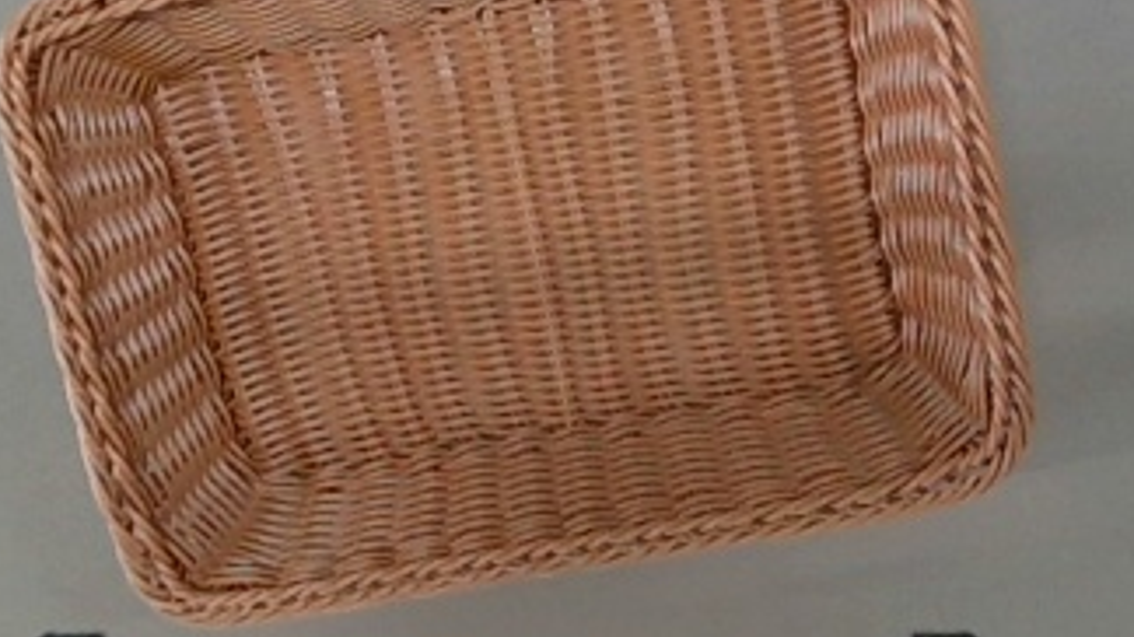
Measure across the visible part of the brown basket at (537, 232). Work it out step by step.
Physical size: about 34.0 cm
Edge pixels: (55, 329), (993, 149)
Size in the image = sqrt((993 - 55)^2 + (329 - 149)^2) = 955 px
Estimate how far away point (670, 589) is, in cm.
56.5
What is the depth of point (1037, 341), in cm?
54.5
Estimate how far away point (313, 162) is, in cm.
53.9
